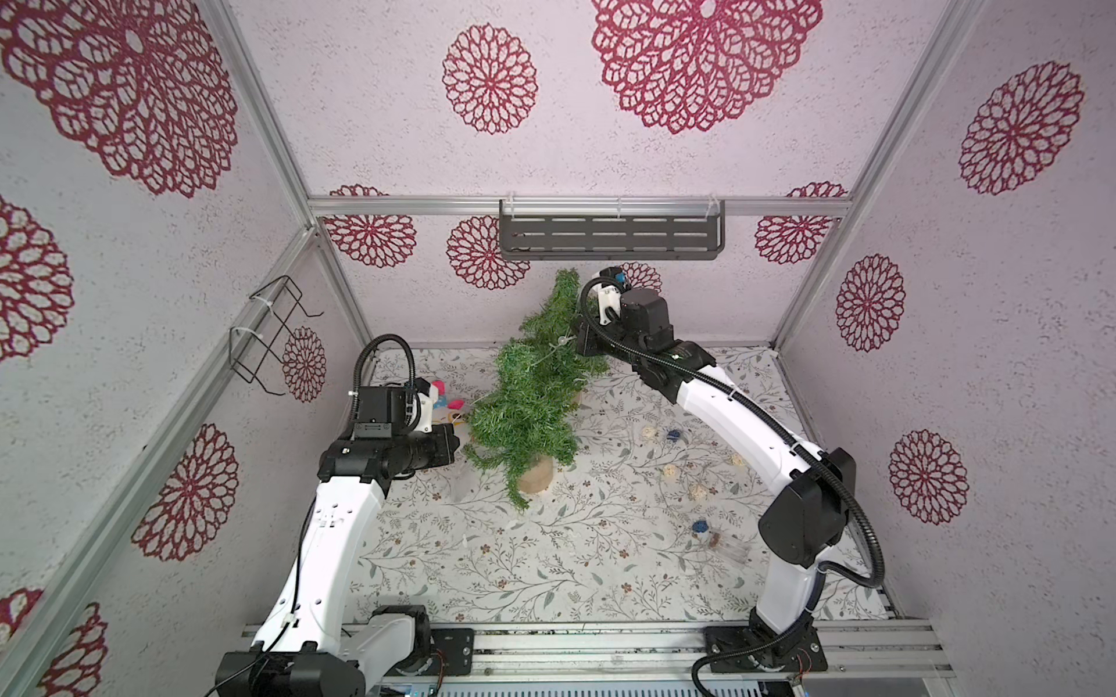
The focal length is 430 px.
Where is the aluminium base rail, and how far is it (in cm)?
(653, 653), 76.7 cm
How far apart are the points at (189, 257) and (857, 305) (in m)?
1.278
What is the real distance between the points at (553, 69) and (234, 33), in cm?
52.8
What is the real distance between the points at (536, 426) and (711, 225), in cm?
60.5
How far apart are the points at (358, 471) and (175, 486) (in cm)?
34.9
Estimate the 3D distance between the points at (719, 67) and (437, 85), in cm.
50.7
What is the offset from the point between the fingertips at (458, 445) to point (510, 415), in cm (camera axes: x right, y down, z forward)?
9.7, -5.6, -3.7
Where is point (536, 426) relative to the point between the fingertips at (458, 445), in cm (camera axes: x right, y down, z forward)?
14.3, -4.0, -5.6
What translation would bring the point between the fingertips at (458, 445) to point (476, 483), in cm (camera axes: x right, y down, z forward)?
-0.2, 11.0, 17.9
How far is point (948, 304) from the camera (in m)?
0.747
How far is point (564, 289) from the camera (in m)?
0.832
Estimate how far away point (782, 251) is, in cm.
106.3
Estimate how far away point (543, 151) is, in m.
0.871
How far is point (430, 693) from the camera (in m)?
0.724
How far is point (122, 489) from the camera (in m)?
0.549
